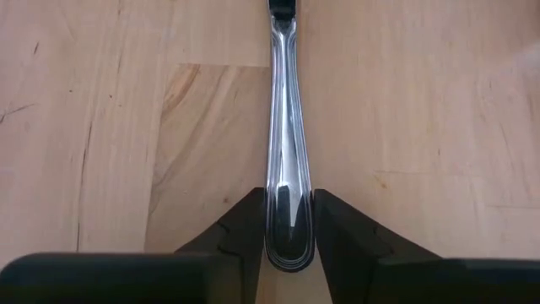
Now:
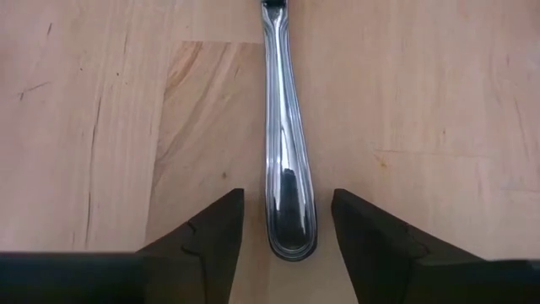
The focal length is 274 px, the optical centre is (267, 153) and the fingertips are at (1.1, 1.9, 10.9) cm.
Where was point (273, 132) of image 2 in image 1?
[276, 154]
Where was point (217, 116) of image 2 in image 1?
[216, 140]
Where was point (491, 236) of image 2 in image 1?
[488, 254]
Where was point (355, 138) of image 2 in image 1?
[355, 161]
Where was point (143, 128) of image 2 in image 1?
[136, 152]
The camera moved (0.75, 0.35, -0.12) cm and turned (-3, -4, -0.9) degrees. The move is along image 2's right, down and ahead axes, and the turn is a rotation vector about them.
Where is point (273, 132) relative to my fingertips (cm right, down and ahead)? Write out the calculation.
Match in image 1: (276, 154)
Lens distortion: small
With the camera's turn undone = (276, 154) rotated by (3, 4, 0.9) degrees = (295, 140)
Shift in x = 295 - 273 = 22 px
Pixels from centre = 295 - 267 = 28 px
Depth = (focal length * move right - pixels from centre * move ahead) / shift = (274 * 0.75 - 28 * (-0.12)) / 22 = (205.5 - (-3.36)) / 22 = 208.86 / 22 = 9.5 cm
Right of the camera = (x - centre x) * depth / focal length = (273 - 267) * 9.5 / 274 = 0.2 cm
Down from the camera = (y - centre y) * depth / focal length = (132 - 153) * 9.5 / 274 = -0.7 cm
From the fingertips = (right, down, depth) - fingertips = (0.2, -0.7, 9.5) - (1.1, 1.9, 10.9) = (-0.9, -2.6, -1.4) cm
Between the fingers? no
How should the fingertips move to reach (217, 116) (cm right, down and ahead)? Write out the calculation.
Match in image 1: (216, 140)
Lens distortion: small
With the camera's turn undone = (216, 140) rotated by (3, 4, 0.9) degrees = (236, 125)
Shift in x = 236 - 217 = 19 px
Pixels from centre = 236 - 267 = -31 px
Depth = (focal length * move right - pixels from centre * move ahead) / shift = (274 * 0.75 - (-31) * (-0.12)) / 19 = (205.5 - 3.72) / 19 = 201.78 / 19 = 10.6 cm
Right of the camera = (x - centre x) * depth / focal length = (217 - 267) * 10.6 / 274 = -1.9 cm
Down from the camera = (y - centre y) * depth / focal length = (116 - 153) * 10.6 / 274 = -1.4 cm
From the fingertips = (right, down, depth) - fingertips = (-1.9, -1.4, 10.6) - (1.1, 1.9, 10.9) = (-3.0, -3.3, -0.3) cm
Between the fingers? no
